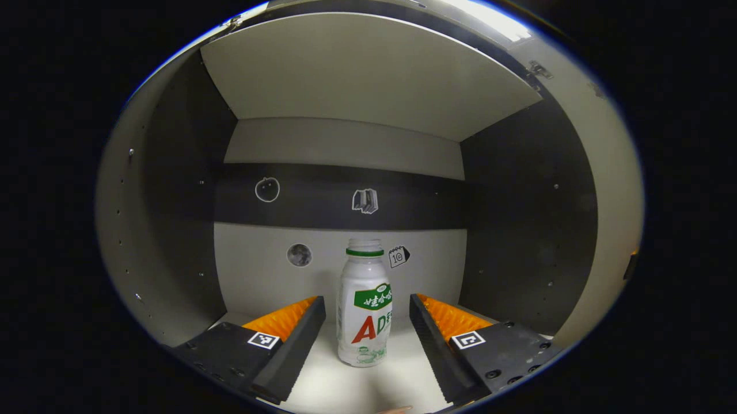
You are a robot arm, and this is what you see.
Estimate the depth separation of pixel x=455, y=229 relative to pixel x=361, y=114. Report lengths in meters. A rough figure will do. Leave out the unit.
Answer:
0.05
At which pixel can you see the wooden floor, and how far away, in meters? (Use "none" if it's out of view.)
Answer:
none
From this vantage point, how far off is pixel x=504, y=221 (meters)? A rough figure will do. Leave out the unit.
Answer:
0.26
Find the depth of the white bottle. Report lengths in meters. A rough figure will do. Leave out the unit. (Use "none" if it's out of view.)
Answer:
0.16
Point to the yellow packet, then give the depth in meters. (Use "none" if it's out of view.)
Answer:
none
